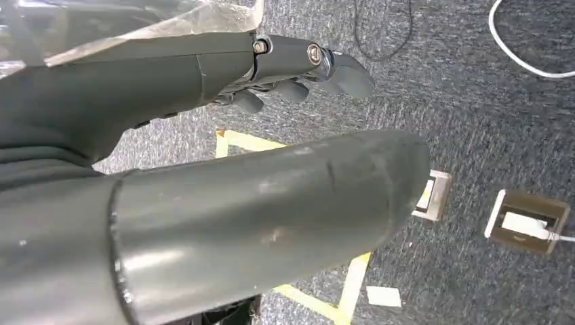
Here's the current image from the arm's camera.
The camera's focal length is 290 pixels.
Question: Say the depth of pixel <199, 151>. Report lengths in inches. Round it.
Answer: 39 inches

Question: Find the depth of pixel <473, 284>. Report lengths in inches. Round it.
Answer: 27 inches

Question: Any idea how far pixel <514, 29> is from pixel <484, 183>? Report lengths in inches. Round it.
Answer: 12 inches

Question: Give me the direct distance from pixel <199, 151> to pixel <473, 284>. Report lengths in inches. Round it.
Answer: 34 inches

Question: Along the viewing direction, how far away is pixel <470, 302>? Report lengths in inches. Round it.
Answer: 27 inches

